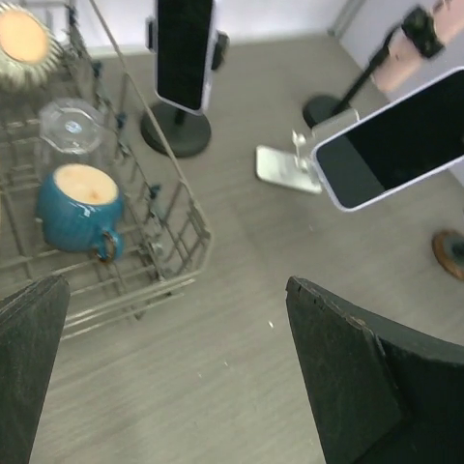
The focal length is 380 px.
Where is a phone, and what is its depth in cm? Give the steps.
Pixel: (406, 140)
Endpoints: (389, 104), (428, 177)
Size in the image = √((428 - 389)² + (177 - 104)²) = 83 px
True size ≈ 7.6 cm
Distance = focal length × true size / size in the image = 380 × 7.6 / 83 = 34.8 cm
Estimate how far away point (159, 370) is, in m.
0.417
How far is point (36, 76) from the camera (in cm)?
44.8
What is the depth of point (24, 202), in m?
0.469
